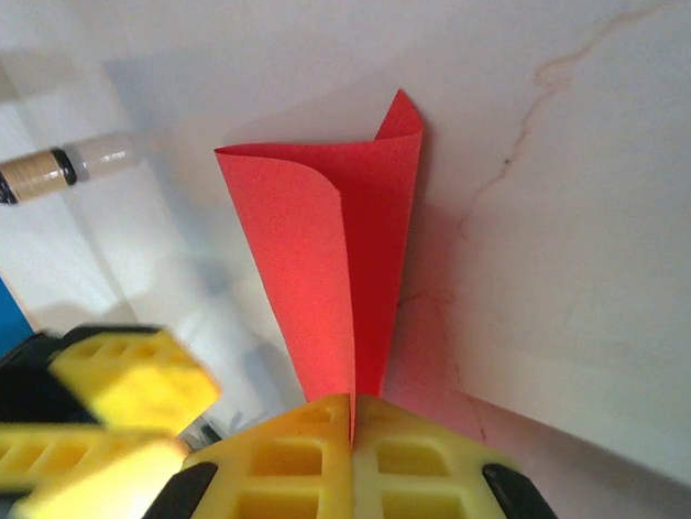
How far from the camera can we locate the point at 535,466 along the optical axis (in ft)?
0.29

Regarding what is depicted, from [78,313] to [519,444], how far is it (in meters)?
0.72

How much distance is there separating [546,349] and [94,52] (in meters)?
0.23

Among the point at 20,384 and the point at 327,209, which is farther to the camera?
the point at 20,384

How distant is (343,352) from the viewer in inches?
4.40

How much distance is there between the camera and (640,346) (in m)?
0.06

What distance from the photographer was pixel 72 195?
63.7 cm

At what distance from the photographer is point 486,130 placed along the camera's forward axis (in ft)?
0.21

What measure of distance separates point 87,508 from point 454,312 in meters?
0.11

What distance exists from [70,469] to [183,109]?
0.12 meters

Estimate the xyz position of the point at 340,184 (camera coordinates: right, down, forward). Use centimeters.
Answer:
(-0.1, -1.4, 8.3)

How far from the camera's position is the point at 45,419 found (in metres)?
0.17

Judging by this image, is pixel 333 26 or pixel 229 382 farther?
pixel 229 382

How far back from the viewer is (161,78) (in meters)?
0.15

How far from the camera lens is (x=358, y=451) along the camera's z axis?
0.07 m

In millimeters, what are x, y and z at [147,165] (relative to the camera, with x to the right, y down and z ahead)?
(-100, -47, 218)

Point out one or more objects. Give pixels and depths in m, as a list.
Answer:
- paper (347,272): 0.094 m

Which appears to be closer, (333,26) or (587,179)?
(587,179)
